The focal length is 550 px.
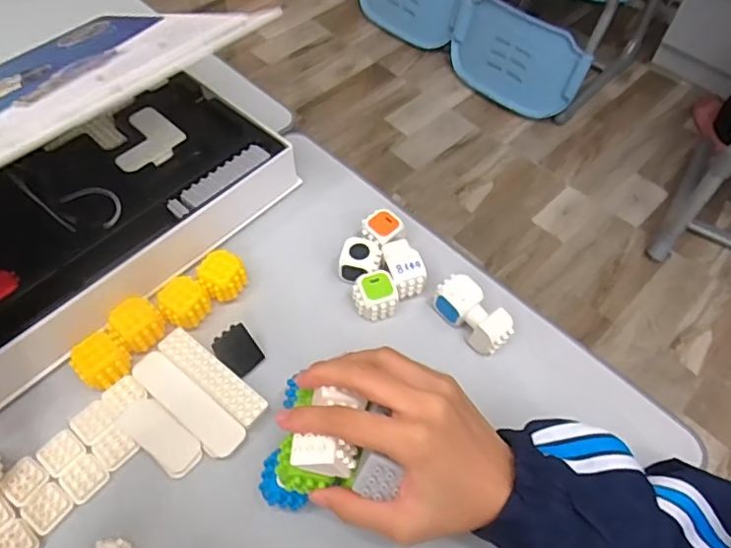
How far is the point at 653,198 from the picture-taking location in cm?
141.2

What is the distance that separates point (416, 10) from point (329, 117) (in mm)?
458

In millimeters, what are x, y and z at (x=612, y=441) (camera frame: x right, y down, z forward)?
(167, 113, 376)

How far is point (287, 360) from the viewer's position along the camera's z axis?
0.46 metres

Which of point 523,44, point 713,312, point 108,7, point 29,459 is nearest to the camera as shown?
point 29,459

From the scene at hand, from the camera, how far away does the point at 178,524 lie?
0.39 m

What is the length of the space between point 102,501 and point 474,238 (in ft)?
3.49

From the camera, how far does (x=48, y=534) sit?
38.1cm

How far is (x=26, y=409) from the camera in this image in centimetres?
41.9

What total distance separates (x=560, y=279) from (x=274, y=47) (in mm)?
1116

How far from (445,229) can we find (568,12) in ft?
2.80

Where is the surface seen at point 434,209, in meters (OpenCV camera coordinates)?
(0.171, -0.159, 1.368)

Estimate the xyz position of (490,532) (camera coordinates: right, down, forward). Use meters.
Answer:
(0.074, 0.153, 0.328)

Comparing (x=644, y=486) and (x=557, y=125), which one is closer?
(x=644, y=486)

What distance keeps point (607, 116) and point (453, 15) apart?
52.5cm

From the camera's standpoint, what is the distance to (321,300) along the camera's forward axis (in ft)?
1.65

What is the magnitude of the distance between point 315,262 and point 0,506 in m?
0.30

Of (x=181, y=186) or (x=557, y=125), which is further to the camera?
(x=557, y=125)

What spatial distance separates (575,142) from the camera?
154.6 centimetres

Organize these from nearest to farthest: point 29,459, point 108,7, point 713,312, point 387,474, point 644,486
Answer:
point 387,474, point 644,486, point 29,459, point 108,7, point 713,312

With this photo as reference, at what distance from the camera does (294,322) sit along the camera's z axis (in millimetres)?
487

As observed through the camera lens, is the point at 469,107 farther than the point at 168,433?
Yes

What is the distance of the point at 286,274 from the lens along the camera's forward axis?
1.671 ft
